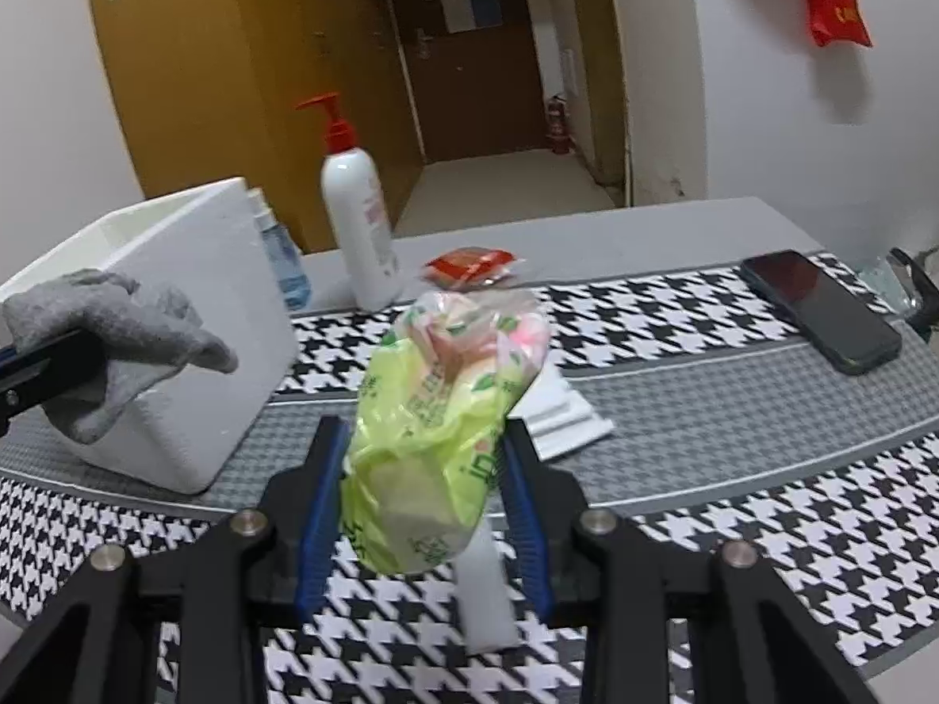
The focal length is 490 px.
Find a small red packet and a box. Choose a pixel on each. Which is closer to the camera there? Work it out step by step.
Small red packet: pixel (469, 265), depth ≈ 43.8 cm
Box: pixel (229, 281), depth ≈ 32.4 cm
Depths: 32.4 < 43.8
Closer to the camera: box
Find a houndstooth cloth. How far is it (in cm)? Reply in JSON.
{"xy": [778, 480], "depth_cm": 19.9}
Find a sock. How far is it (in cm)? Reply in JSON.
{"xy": [120, 337], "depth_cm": 14.0}
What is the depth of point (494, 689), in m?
0.15
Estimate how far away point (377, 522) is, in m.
0.10
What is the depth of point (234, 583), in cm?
6.2
